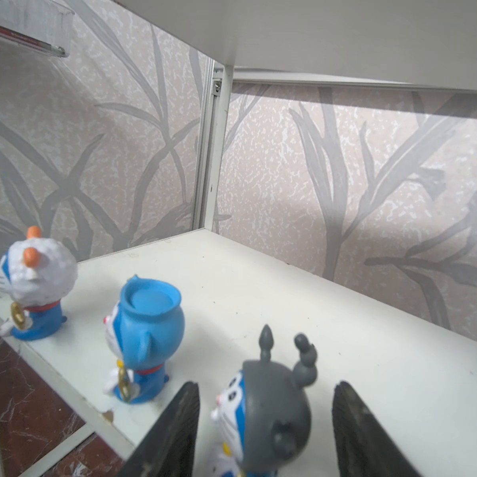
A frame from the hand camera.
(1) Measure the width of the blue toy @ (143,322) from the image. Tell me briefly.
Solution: 2.6 centimeters, roughly.
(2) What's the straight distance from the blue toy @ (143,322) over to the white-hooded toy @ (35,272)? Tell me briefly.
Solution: Close to 5.9 centimeters.
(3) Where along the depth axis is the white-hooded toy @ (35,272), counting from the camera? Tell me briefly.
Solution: It's roughly 11.4 centimeters from the lens.
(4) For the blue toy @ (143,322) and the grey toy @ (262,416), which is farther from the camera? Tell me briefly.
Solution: I'd go with the blue toy.
